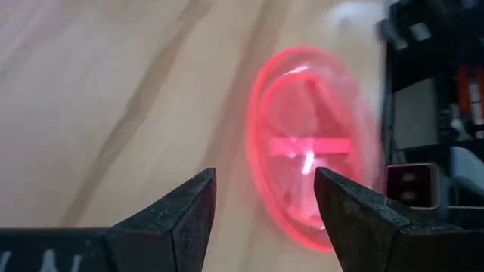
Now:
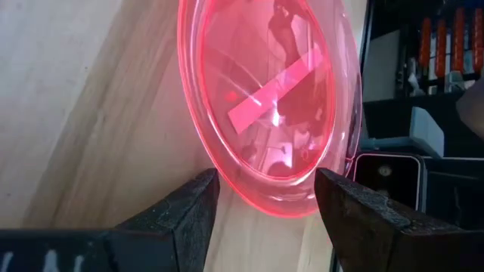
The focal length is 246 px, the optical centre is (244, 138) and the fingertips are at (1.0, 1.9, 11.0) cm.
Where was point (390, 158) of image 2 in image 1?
[409, 167]
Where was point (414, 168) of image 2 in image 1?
[428, 174]
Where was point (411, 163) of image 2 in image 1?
[425, 170]
